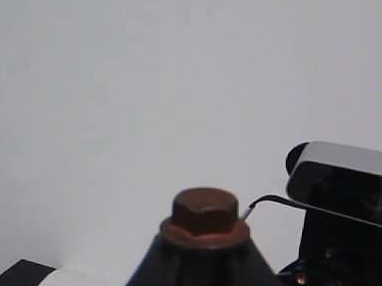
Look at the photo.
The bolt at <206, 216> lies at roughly 0.10m from the camera.
